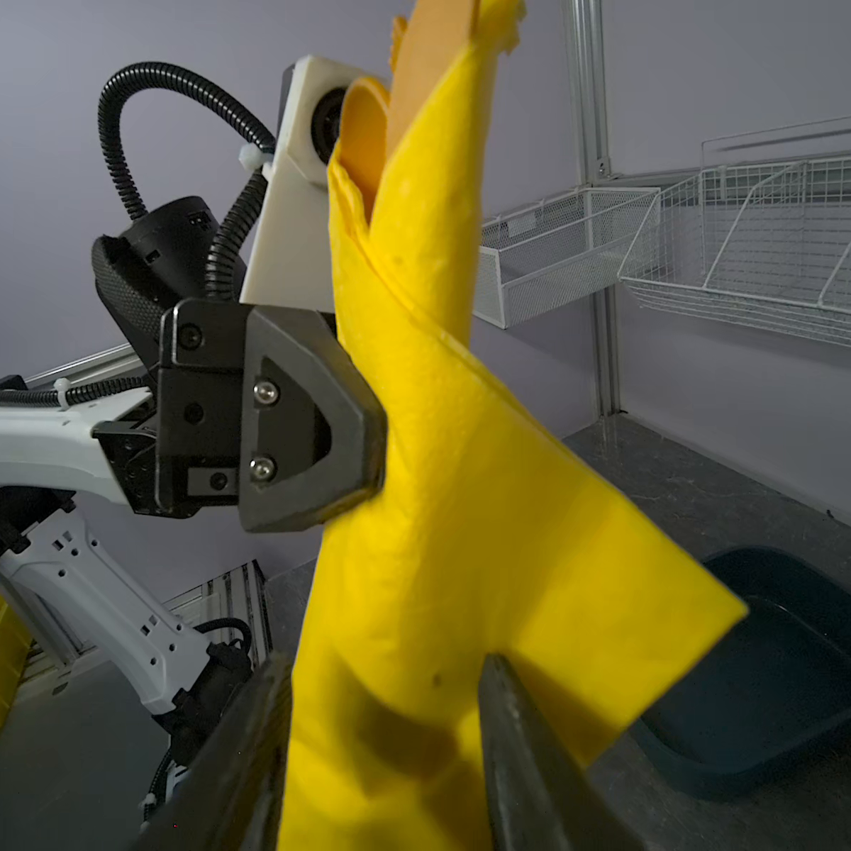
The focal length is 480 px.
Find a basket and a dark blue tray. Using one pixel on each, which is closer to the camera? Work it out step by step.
Basket: pixel (567, 228), depth ≈ 78.0 cm
Dark blue tray: pixel (813, 666), depth ≈ 46.0 cm
Comparison: 46.0 < 78.0
Answer: dark blue tray
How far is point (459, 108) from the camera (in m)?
0.075
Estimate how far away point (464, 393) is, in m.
0.081
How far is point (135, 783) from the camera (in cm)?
54.1
